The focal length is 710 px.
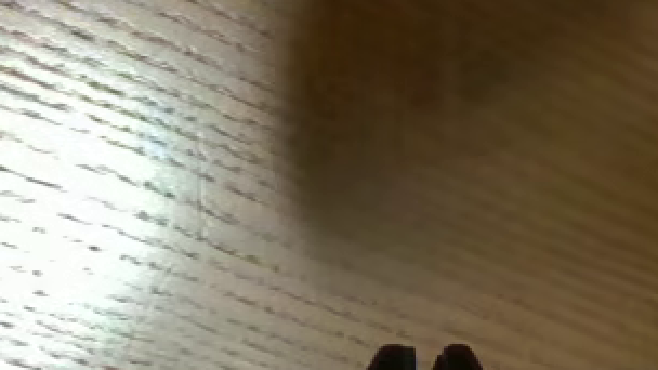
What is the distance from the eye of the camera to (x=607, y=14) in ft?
0.40

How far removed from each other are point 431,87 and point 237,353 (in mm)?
65

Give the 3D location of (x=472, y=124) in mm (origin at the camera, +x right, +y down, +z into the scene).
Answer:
(27, -11, 128)

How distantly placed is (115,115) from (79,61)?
0.01 m

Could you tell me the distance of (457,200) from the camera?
0.13 metres

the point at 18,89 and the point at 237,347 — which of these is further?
the point at 237,347

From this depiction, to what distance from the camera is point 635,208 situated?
0.446ft

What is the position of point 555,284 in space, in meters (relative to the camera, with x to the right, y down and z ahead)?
(0.046, 0.020, 0.141)

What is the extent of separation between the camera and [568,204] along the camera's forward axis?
13.5 cm

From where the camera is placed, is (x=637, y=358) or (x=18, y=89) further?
(x=637, y=358)

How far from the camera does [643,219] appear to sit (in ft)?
0.45

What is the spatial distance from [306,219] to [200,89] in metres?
0.03

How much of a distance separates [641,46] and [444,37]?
38 millimetres

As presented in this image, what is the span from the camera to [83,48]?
121 mm

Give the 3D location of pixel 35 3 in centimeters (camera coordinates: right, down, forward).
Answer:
(-4.7, -2.9, 11.7)

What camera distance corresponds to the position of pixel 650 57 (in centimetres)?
12.4

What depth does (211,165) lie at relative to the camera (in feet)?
0.42

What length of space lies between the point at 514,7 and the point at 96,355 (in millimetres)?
102

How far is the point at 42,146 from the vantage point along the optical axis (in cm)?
12.7

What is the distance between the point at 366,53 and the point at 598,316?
0.07 meters
